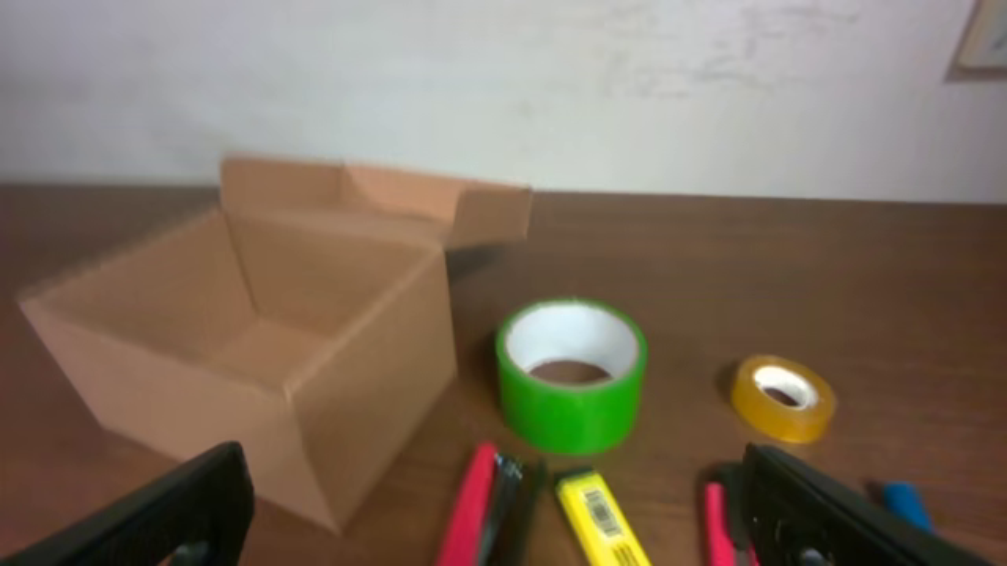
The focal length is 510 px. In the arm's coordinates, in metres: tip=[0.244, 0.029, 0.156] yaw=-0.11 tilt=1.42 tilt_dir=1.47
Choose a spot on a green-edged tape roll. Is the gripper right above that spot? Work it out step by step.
Green-edged tape roll: pixel (575, 418)
Spot straight below the gripper: below the picture
Gap right in the picture ~ 0.036 m
Gap up in the picture ~ 0.134 m
Picture right, in the arm's axes = (cos(yaw), sin(yaw)) = (cos(-0.11), sin(-0.11)) = (0.994, -0.110)
Picture up, in the arm's axes = (-sin(yaw), cos(yaw)) = (0.110, 0.994)
Move = gap right * picture right + gap up * picture up = 0.036 * (0.994, -0.110) + 0.134 * (0.110, 0.994) = (0.051, 0.129) m
Target = tip + move = (0.244, 0.029) + (0.051, 0.129) = (0.295, 0.158) m
Length of the move = sqrt(0.051**2 + 0.129**2) = 0.139 m
Lined up (within 0.02 m)? 0.139 >= 0.02, so no
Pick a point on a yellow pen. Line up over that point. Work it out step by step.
Yellow pen: pixel (606, 536)
Spot straight below the gripper: below the picture
Gap right in the picture ~ 0.044 m
Gap up in the picture ~ 0.074 m
Picture right, in the arm's axes = (cos(yaw), sin(yaw)) = (cos(-0.11), sin(-0.11)) = (0.994, -0.110)
Picture up, in the arm's axes = (-sin(yaw), cos(yaw)) = (0.110, 0.994)
Move = gap right * picture right + gap up * picture up = 0.044 * (0.994, -0.110) + 0.074 * (0.110, 0.994) = (0.052, 0.069) m
Target = tip + move = (0.244, 0.029) + (0.052, 0.069) = (0.296, 0.098) m
Length of the move = sqrt(0.052**2 + 0.069**2) = 0.086 m
Already lined up (within 0.02 m)? 0.086 >= 0.02, so no
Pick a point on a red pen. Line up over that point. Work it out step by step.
Red pen: pixel (466, 511)
Spot straight below the gripper: below the picture
Gap right in the picture ~ -0.023 m
Gap up in the picture ~ 0.086 m
Picture right, in the arm's axes = (cos(yaw), sin(yaw)) = (cos(-0.11), sin(-0.11)) = (0.994, -0.110)
Picture up, in the arm's axes = (-sin(yaw), cos(yaw)) = (0.110, 0.994)
Move = gap right * picture right + gap up * picture up = -0.023 * (0.994, -0.110) + 0.086 * (0.110, 0.994) = (-0.013, 0.088) m
Target = tip + move = (0.244, 0.029) + (-0.013, 0.088) = (0.231, 0.117) m
Length of the move = sqrt((-0.013)**2 + 0.088**2) = 0.089 m
Already lined up (within 0.02 m)? 0.089 >= 0.02, so no
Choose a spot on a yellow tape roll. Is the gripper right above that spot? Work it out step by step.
Yellow tape roll: pixel (781, 395)
Spot straight below the gripper: below the picture
Gap right in the picture ~ 0.170 m
Gap up in the picture ~ 0.171 m
Picture right, in the arm's axes = (cos(yaw), sin(yaw)) = (cos(-0.11), sin(-0.11)) = (0.994, -0.110)
Picture up, in the arm's axes = (-sin(yaw), cos(yaw)) = (0.110, 0.994)
Move = gap right * picture right + gap up * picture up = 0.170 * (0.994, -0.110) + 0.171 * (0.110, 0.994) = (0.188, 0.151) m
Target = tip + move = (0.244, 0.029) + (0.188, 0.151) = (0.432, 0.180) m
Length of the move = sqrt(0.188**2 + 0.151**2) = 0.241 m
Lined up (within 0.02 m)? 0.241 >= 0.02, so no
